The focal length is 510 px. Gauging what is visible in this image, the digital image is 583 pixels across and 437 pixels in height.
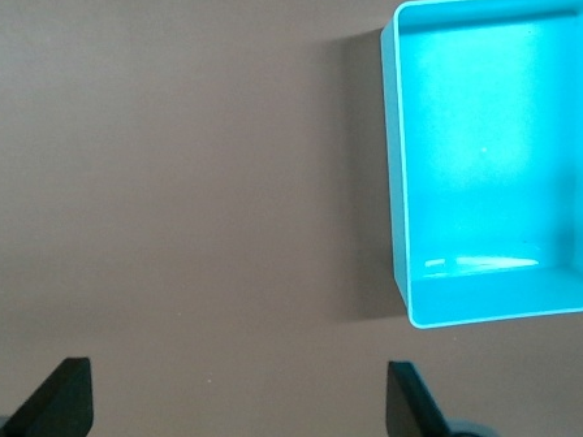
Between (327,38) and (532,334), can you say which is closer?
(327,38)

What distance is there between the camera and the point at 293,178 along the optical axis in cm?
58.8

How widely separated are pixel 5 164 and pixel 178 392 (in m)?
0.349

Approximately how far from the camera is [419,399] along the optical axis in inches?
4.98

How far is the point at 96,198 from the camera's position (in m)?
0.584

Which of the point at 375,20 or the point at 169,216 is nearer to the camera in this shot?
the point at 375,20

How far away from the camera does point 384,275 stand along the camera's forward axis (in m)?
0.622

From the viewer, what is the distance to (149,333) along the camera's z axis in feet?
2.060

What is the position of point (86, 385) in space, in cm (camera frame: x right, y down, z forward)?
(-6.1, 4.9, 15.0)

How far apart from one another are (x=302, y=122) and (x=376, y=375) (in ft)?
1.093

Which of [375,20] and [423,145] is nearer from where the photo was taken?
[375,20]

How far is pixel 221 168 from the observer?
1.908 ft

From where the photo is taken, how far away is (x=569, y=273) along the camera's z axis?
2.007 feet

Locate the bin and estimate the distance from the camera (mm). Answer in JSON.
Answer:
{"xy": [394, 173], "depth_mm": 546}

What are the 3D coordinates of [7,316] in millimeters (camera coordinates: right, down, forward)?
(-351, 121, 615)

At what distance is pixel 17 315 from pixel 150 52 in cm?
36.1

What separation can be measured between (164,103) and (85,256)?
0.685 ft

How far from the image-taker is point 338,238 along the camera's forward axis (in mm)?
608
